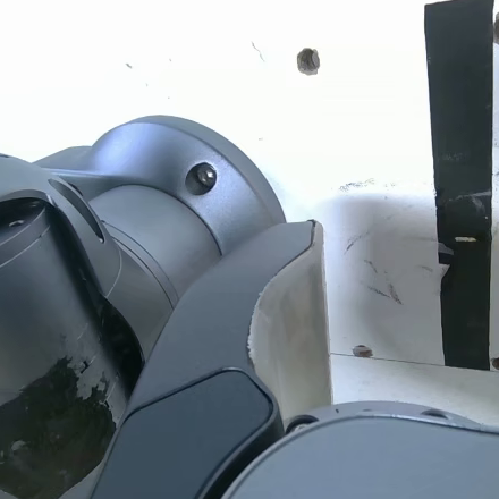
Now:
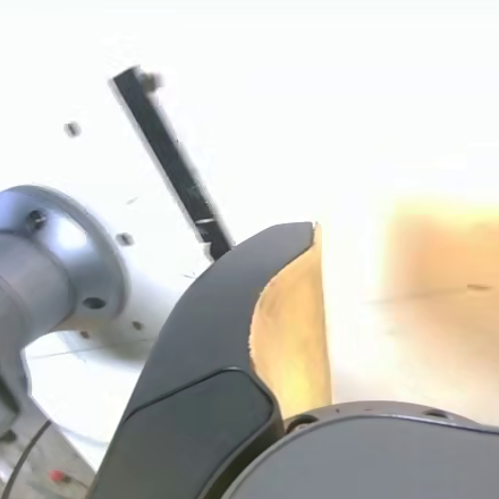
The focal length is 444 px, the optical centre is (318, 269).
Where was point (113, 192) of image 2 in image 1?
[336, 167]
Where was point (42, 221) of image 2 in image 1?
[208, 183]
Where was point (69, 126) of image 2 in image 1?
[308, 54]
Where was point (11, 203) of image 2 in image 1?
[166, 144]
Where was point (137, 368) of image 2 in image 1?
hidden
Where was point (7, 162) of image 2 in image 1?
[168, 81]
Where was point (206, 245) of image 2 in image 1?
[447, 270]
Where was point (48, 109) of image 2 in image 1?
[285, 23]
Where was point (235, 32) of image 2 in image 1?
out of view
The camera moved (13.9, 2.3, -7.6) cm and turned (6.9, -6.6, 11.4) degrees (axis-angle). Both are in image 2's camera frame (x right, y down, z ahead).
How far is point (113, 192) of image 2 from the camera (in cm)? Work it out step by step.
Match in image 1: (336, 167)
Lens distortion: small
Corrected for the turn = (336, 167) rotated by (-6.9, 6.6, -11.4) degrees = (371, 215)
Parallax in x = 371 - 113 = 258 px
Pixels from centre = 371 - 318 = 53 px
Depth = (focal length * move right - pixels from centre * move ahead) / parallax = (444 * 13.9 - 53 * (-7.6)) / 258 = (6171.6 - (-402.8)) / 258 = 6574.4 / 258 = 25.5 cm
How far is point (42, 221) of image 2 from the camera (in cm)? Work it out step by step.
Match in image 1: (208, 183)
Lens distortion: small
Corrected for the turn = (208, 183) rotated by (-6.9, 6.6, -11.4) degrees = (253, 256)
Parallax in x = 253 - 42 = 211 px
Pixels from centre = 253 - 318 = -65 px
Depth = (focal length * move right - pixels from centre * move ahead) / parallax = (444 * 13.9 - (-65) * (-7.6)) / 211 = (6171.6 - 494) / 211 = 5677.6 / 211 = 26.9 cm
